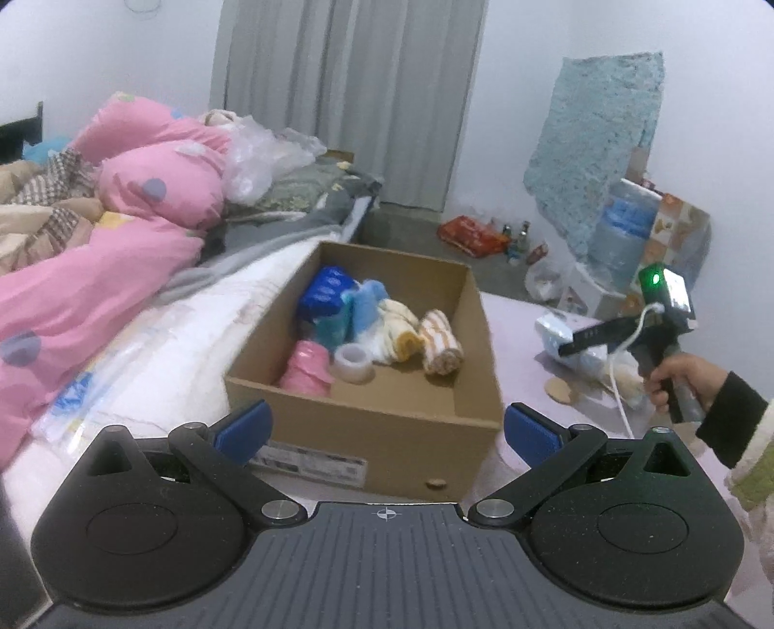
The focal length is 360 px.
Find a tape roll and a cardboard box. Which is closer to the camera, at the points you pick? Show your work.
Tape roll: at (353, 361), depth ≈ 43.7 cm
Cardboard box: at (407, 433), depth ≈ 25.1 cm
Depths: 25.1 < 43.7
Closer to the camera: cardboard box
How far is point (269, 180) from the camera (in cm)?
71.9
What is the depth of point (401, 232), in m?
2.37
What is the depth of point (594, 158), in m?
1.56
